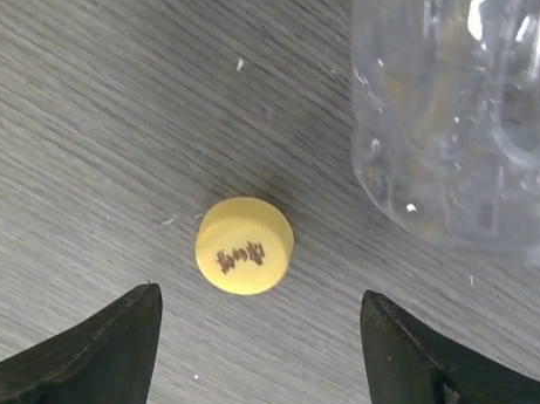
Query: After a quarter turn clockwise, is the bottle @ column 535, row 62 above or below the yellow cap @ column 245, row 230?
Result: below
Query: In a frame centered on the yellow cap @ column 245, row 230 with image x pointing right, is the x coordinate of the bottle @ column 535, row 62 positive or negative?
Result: positive
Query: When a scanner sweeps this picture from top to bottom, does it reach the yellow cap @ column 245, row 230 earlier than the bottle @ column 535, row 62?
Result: no
